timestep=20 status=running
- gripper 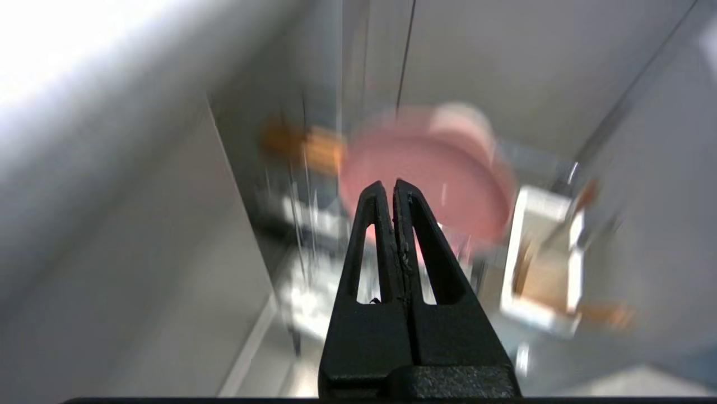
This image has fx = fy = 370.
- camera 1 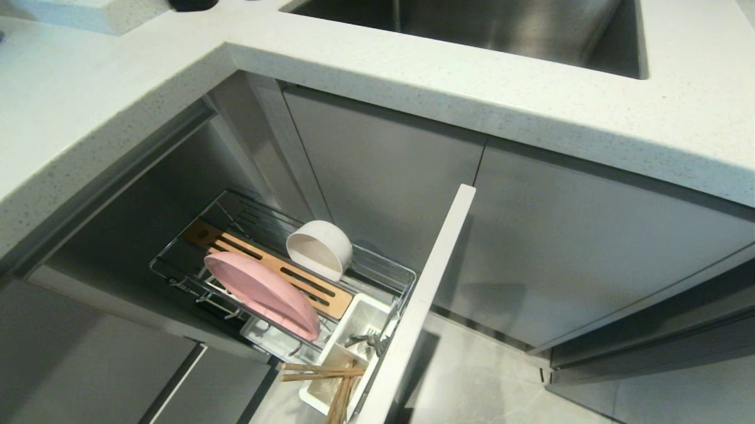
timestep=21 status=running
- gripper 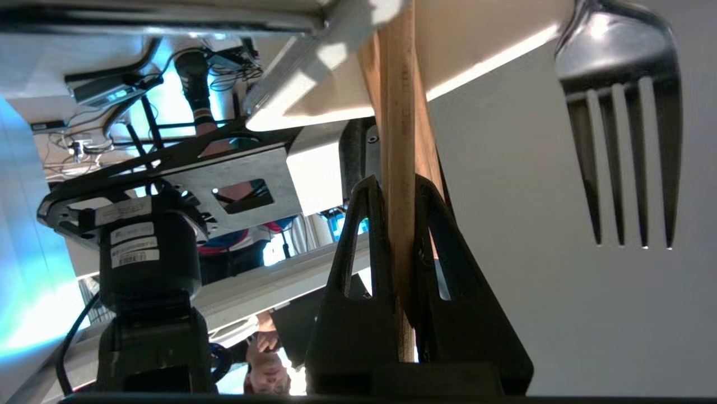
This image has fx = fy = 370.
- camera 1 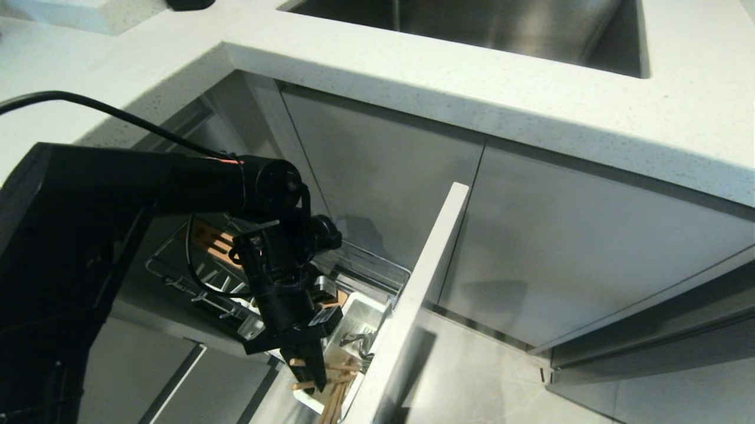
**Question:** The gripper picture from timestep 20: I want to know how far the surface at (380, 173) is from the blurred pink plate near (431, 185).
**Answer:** They're about 2.5 inches apart.

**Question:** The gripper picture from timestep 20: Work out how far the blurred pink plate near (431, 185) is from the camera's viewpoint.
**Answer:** Close to 16.9 inches.

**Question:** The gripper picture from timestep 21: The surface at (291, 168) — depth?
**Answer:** The surface at (291, 168) sits about 13.8 inches away.

